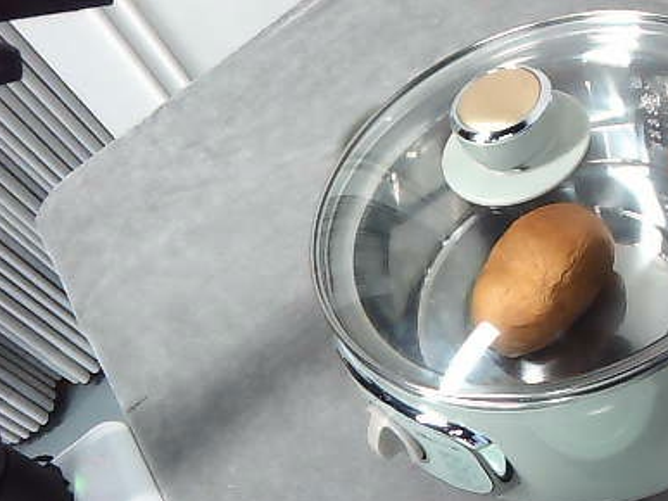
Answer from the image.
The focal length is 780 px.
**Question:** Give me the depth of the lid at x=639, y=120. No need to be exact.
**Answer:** That's 43 centimetres.

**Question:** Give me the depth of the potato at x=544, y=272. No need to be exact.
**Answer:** That's 40 centimetres.

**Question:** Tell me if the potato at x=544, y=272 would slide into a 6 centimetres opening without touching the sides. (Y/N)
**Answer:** N

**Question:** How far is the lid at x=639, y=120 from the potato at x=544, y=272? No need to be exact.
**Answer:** That's roughly 11 centimetres.

